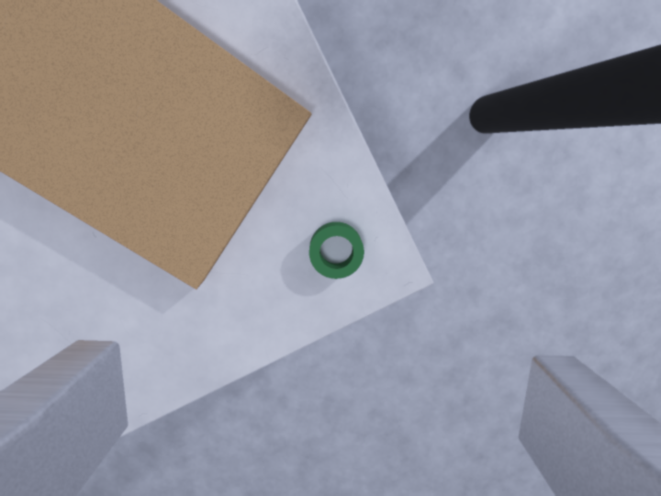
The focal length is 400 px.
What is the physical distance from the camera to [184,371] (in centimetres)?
42.1

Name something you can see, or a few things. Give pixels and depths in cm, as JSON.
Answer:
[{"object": "box", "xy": [139, 126], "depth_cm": 33.0}]

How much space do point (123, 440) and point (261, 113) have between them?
4.008 ft

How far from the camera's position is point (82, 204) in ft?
1.14

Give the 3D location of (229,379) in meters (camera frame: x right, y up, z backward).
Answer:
(-0.109, -0.141, -0.425)

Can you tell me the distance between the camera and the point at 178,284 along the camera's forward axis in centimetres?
39.6

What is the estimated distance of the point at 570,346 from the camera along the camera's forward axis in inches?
44.47

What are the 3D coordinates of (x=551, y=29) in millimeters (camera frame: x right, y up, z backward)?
(512, 505, -917)

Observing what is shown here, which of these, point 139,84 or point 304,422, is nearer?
point 139,84

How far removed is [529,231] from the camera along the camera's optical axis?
103.9 cm

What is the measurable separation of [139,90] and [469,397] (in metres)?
1.16

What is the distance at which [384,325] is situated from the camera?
3.606ft

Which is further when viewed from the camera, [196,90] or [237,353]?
[237,353]

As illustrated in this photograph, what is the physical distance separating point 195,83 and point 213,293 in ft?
0.64

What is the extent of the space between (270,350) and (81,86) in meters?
0.29

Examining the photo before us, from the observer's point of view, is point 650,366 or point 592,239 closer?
point 592,239

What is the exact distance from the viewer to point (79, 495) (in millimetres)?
1222

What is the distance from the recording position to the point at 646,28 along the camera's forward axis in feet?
3.02
